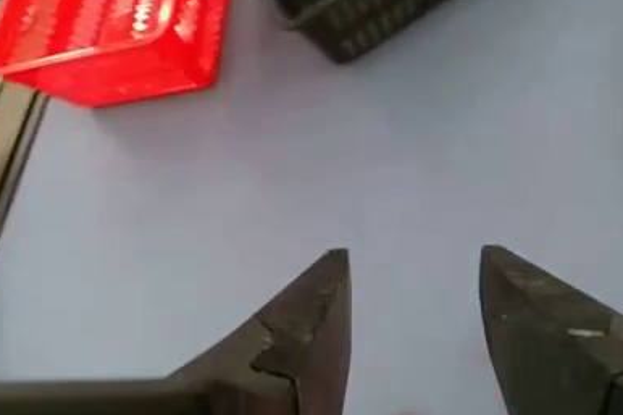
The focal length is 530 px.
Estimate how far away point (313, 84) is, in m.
0.268
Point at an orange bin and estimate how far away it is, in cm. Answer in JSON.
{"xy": [108, 29], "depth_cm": 33.4}
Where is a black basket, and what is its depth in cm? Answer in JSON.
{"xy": [349, 5], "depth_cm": 21.9}
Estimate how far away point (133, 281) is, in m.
0.254
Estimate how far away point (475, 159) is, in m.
0.225
